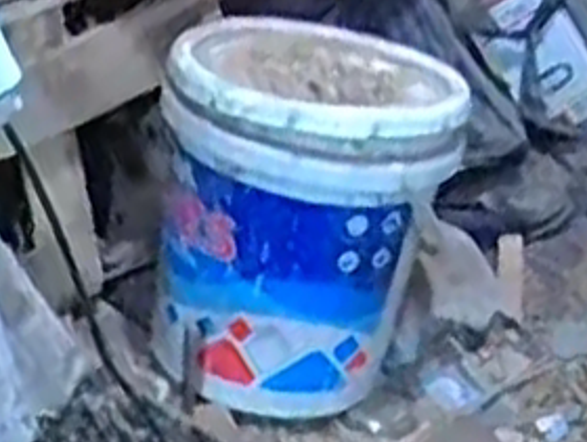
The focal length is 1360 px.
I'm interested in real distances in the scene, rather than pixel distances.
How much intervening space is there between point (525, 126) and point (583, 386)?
55.9 cm

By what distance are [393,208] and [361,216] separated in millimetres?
33

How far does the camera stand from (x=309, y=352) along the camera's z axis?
1.408 meters

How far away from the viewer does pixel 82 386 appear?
4.172ft

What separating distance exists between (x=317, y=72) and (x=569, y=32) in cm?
68.5

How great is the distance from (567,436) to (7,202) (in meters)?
0.639

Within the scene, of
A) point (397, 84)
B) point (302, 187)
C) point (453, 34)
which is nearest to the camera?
point (302, 187)

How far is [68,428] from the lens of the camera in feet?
4.106

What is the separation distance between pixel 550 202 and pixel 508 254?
117 mm

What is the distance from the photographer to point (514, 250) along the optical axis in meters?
1.830

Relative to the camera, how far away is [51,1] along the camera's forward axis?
1.299 meters

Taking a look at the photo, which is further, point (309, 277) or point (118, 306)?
point (118, 306)

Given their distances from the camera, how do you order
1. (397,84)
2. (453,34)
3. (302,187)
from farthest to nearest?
(453,34), (397,84), (302,187)

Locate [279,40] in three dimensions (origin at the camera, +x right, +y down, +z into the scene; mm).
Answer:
(-14, -194, 1470)

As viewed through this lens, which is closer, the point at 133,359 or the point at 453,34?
the point at 133,359

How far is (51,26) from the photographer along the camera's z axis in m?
1.304

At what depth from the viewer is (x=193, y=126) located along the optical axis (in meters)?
1.342

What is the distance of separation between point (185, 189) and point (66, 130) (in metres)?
0.139

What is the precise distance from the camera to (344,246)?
53.20 inches

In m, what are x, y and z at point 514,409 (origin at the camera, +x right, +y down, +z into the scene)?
(0.244, 0.208, 1.490)

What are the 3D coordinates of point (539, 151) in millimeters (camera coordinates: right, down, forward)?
(356, -100, 1960)

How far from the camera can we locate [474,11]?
2037mm

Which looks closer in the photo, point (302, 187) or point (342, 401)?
point (302, 187)
